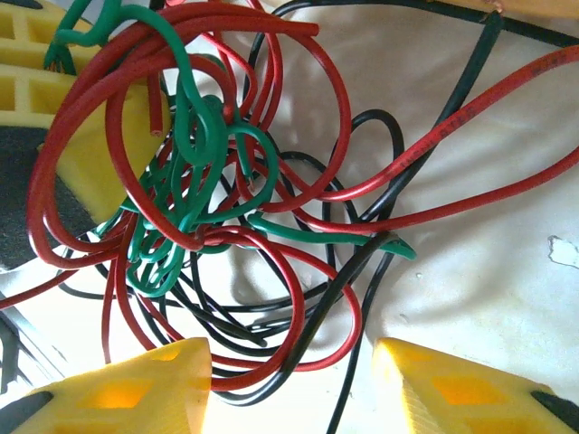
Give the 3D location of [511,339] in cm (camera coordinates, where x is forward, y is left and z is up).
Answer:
(11.6, -7.3, -3.9)

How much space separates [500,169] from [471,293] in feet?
0.14

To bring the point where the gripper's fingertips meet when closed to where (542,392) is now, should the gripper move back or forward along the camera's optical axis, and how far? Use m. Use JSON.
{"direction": "back", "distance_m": 0.029}

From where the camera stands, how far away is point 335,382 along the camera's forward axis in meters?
0.15

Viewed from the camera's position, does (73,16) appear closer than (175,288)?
Yes

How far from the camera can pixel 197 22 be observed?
0.08 meters

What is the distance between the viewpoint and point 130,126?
8.9 cm

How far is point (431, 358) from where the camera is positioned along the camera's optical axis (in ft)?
0.25

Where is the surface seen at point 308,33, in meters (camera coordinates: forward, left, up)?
(0.096, -0.005, 0.051)

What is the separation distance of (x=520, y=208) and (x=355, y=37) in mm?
82

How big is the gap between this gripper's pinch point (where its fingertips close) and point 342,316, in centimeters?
5.8

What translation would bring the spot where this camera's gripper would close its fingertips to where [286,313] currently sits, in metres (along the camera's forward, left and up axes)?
(0.068, 0.002, -0.007)

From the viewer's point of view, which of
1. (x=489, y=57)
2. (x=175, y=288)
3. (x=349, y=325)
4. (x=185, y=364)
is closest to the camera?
(x=185, y=364)

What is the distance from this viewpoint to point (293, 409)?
0.17 meters

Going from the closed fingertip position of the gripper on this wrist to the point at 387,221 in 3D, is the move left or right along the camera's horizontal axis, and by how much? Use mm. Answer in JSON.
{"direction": "right", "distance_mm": 30}

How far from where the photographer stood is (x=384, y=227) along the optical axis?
0.370 feet

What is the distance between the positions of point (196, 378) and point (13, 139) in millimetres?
64

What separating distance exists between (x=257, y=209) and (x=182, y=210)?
26 millimetres

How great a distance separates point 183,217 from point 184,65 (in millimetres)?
40

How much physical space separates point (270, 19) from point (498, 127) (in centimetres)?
7.7

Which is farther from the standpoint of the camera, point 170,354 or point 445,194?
point 445,194

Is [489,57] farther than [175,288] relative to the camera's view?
No

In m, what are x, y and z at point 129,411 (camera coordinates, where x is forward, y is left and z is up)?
(0.059, 0.027, -0.032)

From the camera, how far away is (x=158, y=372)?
71 mm

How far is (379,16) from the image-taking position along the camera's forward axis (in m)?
0.12

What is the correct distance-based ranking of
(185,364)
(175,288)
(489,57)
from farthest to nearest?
(175,288) → (489,57) → (185,364)

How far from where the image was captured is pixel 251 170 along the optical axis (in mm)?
124
